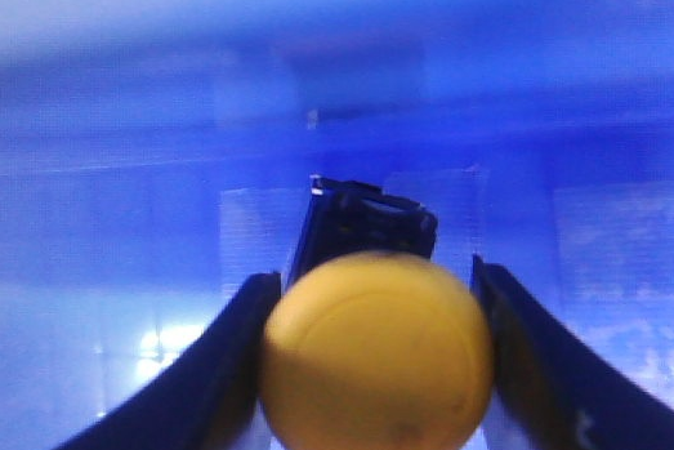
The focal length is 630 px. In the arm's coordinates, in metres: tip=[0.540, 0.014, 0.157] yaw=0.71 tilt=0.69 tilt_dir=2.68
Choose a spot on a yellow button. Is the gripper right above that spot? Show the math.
Yellow button: pixel (378, 357)
Going straight down, the gripper lands at: (380, 319)
Error right in the image ≈ 0.006 m
Error up in the image ≈ -0.005 m
Image right, in the arm's axes = (cos(yaw), sin(yaw)) = (cos(0.71), sin(0.71)) = (0.758, 0.652)
Image up, in the arm's axes = (-sin(yaw), cos(yaw)) = (-0.652, 0.758)
Move = error right × image right + error up × image up = 0.006 × (0.758, 0.652) + (-0.005) × (-0.652, 0.758) = (0.008, 0.000) m
Goal = tip + move = (0.540, 0.014) + (0.008, 0.000) = (0.548, 0.014) m
Distance to move = √(0.008² + 0.000²) = 0.008 m
Lined up (within 0.02 m)? 0.008 < 0.02, so yes
